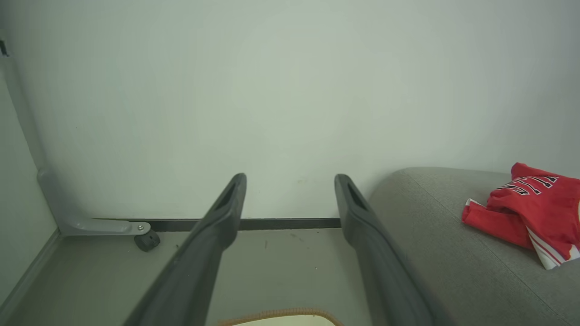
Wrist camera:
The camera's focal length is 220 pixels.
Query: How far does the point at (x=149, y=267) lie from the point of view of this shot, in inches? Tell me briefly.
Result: Along the camera's viewing axis, the point at (x=149, y=267) is 22.0 inches out.
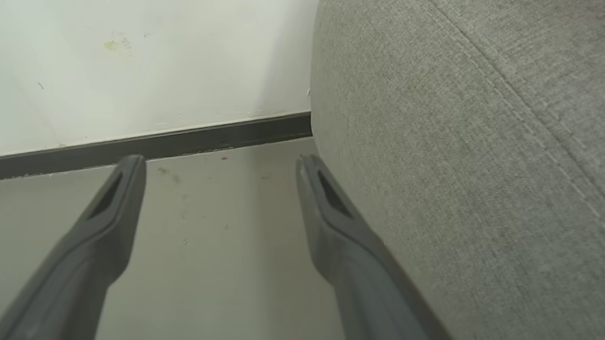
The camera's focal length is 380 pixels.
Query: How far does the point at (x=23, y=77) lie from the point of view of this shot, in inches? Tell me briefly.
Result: Along the camera's viewing axis, the point at (x=23, y=77) is 17.4 inches out.
